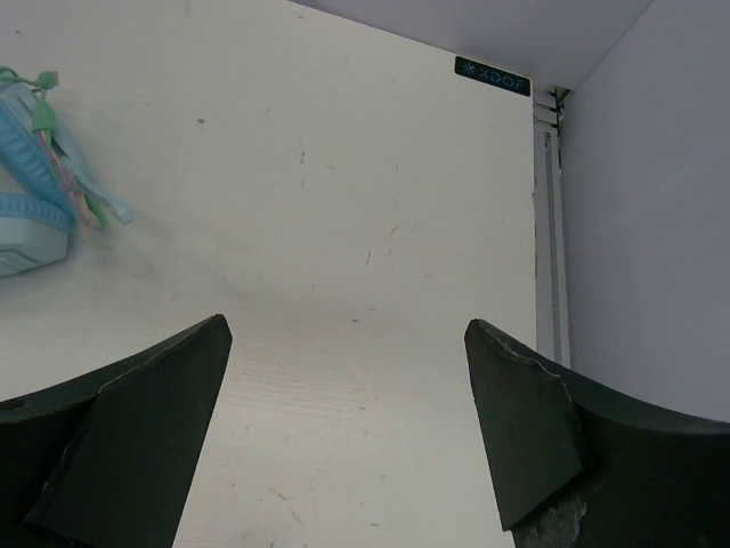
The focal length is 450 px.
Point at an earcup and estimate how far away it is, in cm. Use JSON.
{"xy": [18, 206], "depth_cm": 32.1}
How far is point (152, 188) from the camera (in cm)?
42.8
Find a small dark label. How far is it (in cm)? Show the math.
Pixel: (500, 79)
Opposite edges: (455, 64), (530, 88)
Apparent size = √((530 − 455)² + (88 − 64)²) = 79 px
Real size ≈ 10.8 cm
Distance = focal length × real size / apparent size = 450 × 10.8 / 79 = 61.5 cm
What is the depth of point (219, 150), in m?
0.46
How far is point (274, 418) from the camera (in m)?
0.38
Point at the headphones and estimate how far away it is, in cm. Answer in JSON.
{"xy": [62, 202], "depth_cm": 35.8}
